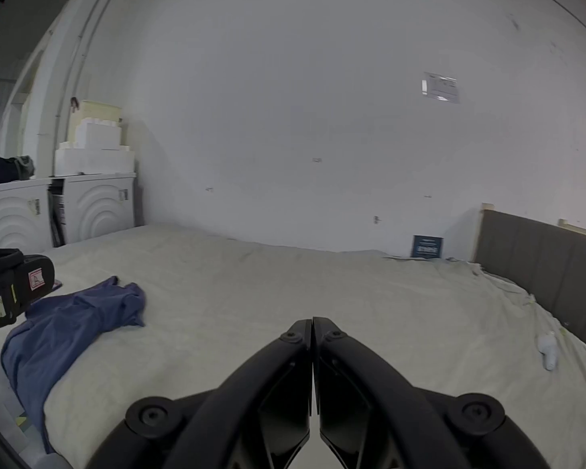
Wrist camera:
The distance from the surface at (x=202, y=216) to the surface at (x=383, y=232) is 42.3 inches.
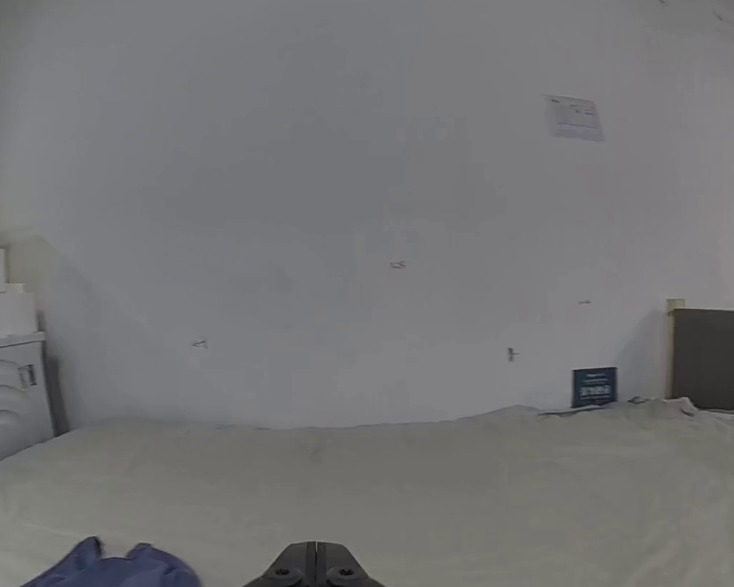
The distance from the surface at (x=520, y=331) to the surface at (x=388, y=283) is 17.3 inches.
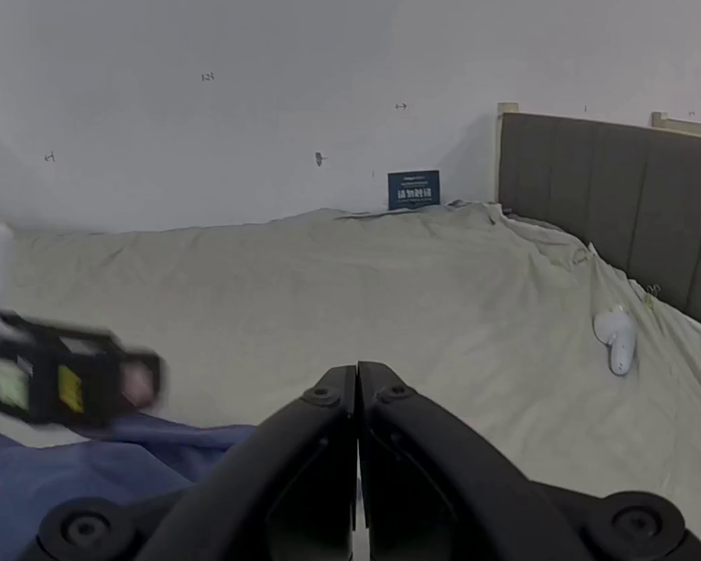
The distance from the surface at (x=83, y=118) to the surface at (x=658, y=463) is 62.9 inches.
